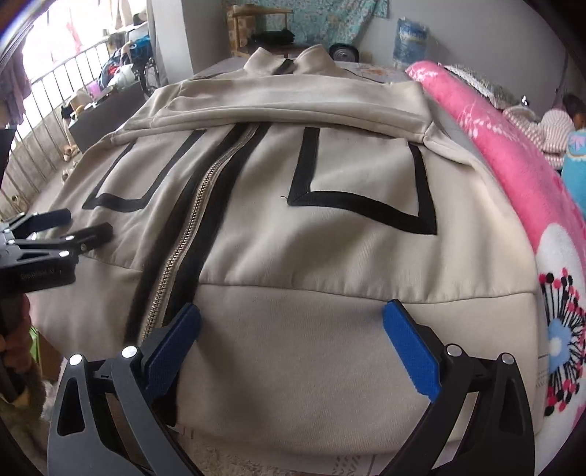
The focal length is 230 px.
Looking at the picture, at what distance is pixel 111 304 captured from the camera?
0.108 m

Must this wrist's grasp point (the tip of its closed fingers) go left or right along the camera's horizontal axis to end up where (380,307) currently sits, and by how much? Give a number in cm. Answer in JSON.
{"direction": "right", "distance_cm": 4.7}

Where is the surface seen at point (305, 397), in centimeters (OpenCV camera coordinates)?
(0.7, 7.6, 9.1)

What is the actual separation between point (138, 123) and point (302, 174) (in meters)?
0.255

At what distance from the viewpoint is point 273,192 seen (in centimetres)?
15.5

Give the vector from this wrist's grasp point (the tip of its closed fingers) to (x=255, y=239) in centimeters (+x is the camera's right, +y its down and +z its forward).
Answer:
(-2.2, -3.8, 0.2)

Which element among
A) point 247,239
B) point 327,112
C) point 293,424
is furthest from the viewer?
point 327,112

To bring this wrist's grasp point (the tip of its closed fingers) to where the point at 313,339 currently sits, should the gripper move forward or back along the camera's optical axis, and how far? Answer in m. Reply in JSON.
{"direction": "back", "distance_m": 0.024}

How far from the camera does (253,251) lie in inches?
4.98

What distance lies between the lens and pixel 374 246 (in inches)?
5.08

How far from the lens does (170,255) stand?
0.127 meters

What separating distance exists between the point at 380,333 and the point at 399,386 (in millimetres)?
32

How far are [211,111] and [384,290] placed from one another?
246 millimetres

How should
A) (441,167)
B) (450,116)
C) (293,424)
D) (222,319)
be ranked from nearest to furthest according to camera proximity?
(293,424)
(222,319)
(441,167)
(450,116)

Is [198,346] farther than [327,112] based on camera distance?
No

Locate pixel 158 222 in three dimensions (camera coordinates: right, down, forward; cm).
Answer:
(-9.4, -1.4, 13.9)

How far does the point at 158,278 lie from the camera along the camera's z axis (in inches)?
4.62

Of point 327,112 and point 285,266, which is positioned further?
point 327,112

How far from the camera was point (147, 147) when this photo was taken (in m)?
0.209

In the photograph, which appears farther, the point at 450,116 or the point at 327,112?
the point at 450,116

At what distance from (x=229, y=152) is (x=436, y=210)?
7.14 inches

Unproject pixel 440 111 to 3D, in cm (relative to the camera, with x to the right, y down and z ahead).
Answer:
(24.5, -21.5, 26.1)

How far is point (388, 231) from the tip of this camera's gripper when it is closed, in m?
0.076

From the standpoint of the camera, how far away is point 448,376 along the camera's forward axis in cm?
5.1

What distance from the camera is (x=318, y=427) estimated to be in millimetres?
81

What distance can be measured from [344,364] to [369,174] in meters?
0.133
